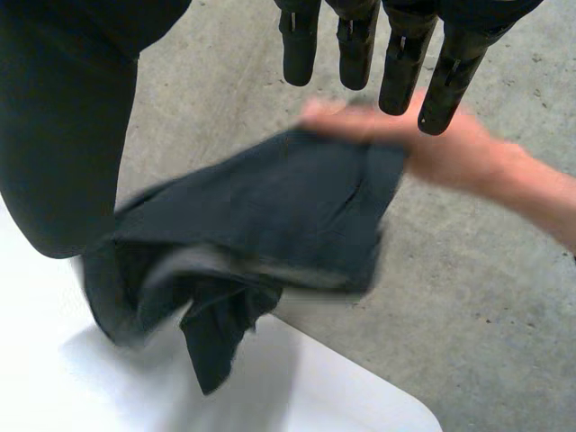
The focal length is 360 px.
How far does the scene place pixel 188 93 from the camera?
717 mm

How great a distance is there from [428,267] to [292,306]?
0.281 meters

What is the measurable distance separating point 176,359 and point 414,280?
453mm

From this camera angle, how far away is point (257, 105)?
69.6 centimetres

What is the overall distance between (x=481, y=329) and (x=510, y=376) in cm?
10.9

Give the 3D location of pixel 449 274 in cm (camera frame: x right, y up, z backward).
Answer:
(31.5, -11.7, -67.5)

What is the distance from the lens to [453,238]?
2.184 ft

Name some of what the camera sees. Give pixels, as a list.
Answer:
- shorts (262, 217)

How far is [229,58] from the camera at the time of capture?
2.276 ft

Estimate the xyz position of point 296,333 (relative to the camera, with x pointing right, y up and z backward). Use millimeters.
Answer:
(24, -246, -723)

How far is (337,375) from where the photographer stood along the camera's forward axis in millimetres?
658

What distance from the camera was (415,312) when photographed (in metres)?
0.696

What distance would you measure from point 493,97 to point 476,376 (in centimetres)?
53.1

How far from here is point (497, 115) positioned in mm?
626

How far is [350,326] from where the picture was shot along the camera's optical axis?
722mm
